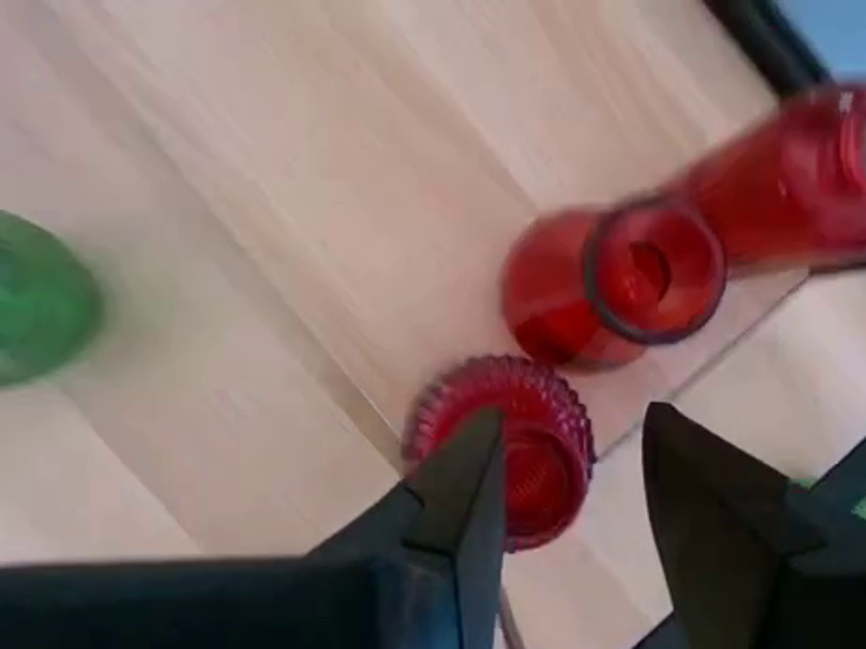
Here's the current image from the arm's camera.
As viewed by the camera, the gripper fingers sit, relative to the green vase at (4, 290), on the right.
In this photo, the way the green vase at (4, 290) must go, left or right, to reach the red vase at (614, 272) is right.
